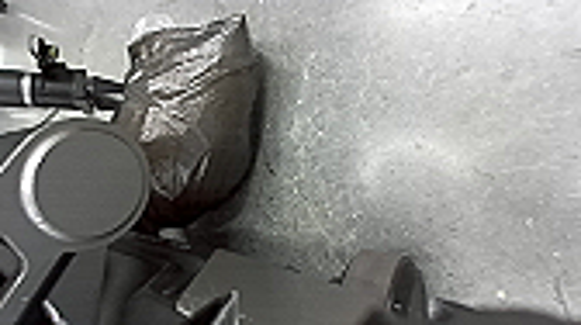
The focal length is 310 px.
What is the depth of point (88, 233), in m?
0.29
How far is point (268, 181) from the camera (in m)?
0.55
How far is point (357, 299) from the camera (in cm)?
27.6
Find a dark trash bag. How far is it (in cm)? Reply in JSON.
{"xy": [191, 77], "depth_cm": 46.5}
